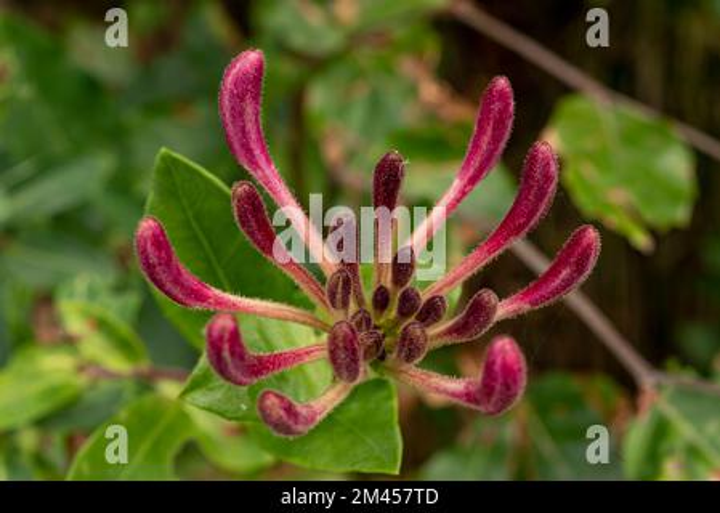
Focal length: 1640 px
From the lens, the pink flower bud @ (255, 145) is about 215 mm away.
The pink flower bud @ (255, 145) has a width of 4 mm.
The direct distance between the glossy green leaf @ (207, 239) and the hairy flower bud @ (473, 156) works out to 45 mm.
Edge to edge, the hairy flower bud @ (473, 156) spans 4 mm.
